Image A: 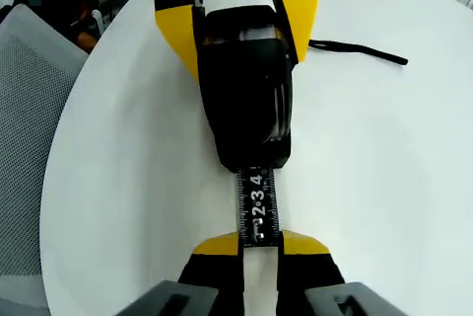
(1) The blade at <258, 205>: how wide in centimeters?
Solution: 2.3cm
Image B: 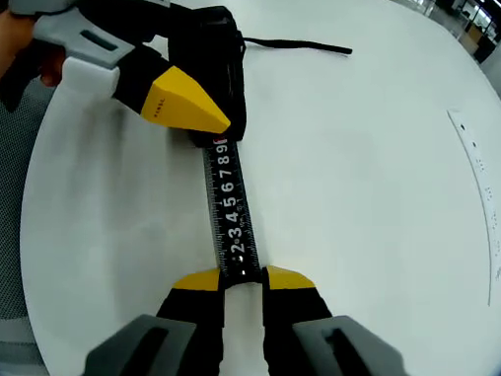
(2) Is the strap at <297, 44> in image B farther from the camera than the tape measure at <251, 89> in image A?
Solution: yep
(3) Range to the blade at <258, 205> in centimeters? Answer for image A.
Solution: 12.2cm
